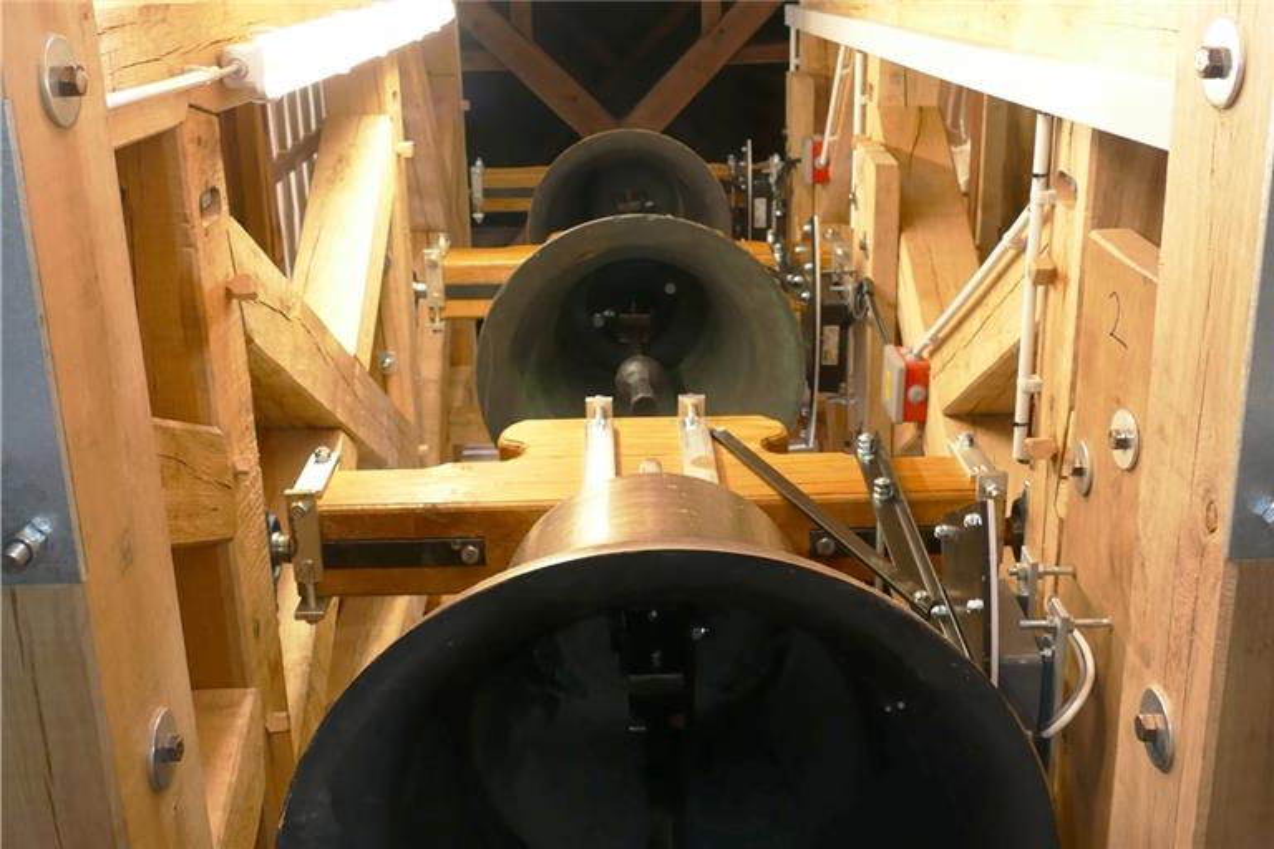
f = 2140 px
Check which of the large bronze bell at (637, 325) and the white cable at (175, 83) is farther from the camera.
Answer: the large bronze bell
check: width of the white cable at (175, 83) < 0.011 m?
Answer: nope
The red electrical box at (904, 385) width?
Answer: 0.09 m
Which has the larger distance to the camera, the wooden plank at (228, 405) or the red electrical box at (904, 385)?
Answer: the red electrical box
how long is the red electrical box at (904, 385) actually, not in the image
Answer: 0.15 m
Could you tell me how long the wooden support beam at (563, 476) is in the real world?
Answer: 1.03 m
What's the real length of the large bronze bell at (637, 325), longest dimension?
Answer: 0.68 m
